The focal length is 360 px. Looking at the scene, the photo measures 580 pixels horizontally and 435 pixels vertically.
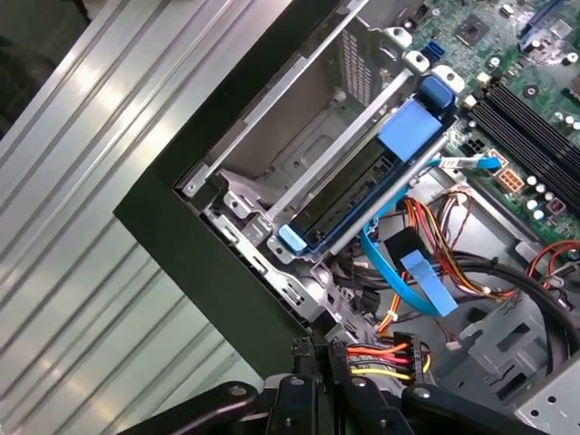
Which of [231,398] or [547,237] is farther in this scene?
[547,237]

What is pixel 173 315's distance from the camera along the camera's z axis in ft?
1.245

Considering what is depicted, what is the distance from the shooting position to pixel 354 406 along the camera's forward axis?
0.322ft

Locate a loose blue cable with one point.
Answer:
(427,282)

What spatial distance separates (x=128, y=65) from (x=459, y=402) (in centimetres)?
42.4

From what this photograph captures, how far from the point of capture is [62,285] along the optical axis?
0.403m

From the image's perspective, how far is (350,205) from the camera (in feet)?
0.631

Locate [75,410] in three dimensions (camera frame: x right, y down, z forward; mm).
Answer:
(-241, 212, 400)

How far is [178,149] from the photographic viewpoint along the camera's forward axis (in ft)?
0.619

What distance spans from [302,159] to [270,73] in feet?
0.558

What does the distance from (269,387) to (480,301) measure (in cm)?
26.8

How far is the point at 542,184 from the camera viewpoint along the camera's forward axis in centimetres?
28.5

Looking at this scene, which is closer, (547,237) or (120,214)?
(120,214)

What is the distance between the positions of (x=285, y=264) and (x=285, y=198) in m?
0.036

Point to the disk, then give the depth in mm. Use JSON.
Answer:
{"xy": [358, 187], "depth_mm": 192}

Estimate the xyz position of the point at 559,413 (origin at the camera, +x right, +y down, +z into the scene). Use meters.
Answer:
(0.126, 0.089, 0.165)

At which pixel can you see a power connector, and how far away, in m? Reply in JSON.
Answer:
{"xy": [417, 359], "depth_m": 0.170}

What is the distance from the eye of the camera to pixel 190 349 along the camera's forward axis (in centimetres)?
37.6

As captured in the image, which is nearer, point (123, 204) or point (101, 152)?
point (123, 204)

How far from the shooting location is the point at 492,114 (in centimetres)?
29.5
